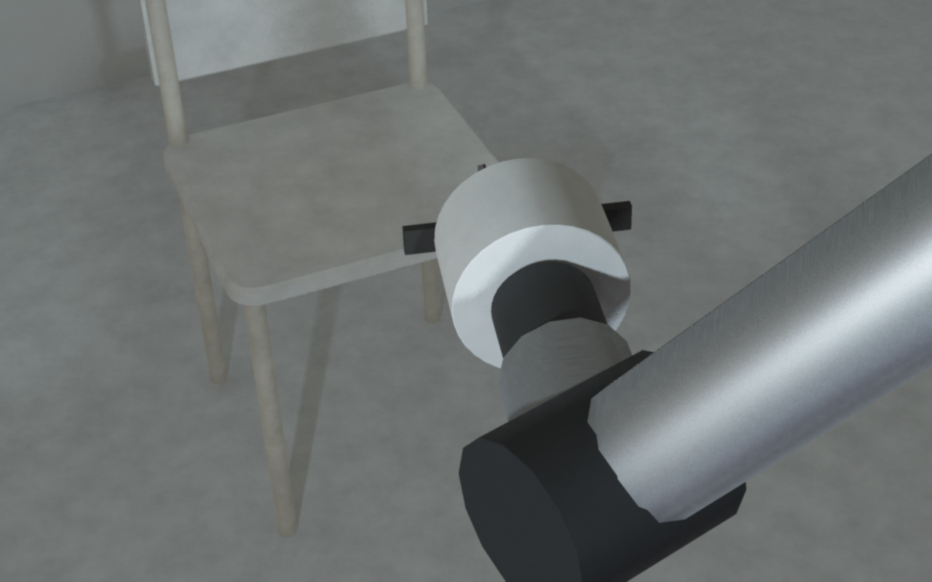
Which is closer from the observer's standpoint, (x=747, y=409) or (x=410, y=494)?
(x=747, y=409)

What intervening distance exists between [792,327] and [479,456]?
14.2 cm

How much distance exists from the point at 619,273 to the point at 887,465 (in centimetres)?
178.8

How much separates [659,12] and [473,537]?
1.664 meters

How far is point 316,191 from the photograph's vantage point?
222.7 centimetres

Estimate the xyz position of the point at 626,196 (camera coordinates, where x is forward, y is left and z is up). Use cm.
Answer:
(300.5, -30.4, 17.9)

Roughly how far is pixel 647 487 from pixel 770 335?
3.22 inches

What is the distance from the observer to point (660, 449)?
0.584 m

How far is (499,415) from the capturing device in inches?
99.48

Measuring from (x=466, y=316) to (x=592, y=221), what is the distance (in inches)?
2.87

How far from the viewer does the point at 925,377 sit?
8.412ft

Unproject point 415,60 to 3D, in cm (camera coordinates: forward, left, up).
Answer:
(241.0, 7.7, 35.0)

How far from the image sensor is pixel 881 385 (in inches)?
21.49

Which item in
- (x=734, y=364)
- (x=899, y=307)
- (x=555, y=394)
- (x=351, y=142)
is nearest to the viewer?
(x=899, y=307)

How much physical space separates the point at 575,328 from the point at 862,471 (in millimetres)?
1834

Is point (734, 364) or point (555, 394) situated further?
point (555, 394)

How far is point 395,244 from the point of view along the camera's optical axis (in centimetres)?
212.0

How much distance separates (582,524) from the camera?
58.7 centimetres

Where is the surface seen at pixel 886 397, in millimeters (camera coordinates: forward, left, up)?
(2530, -671, -170)

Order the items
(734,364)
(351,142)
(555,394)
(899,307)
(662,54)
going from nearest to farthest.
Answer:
(899,307) < (734,364) < (555,394) < (351,142) < (662,54)

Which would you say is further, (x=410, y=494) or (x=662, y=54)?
(x=662, y=54)

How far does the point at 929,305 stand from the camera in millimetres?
517

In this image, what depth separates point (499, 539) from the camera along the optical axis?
63.7cm
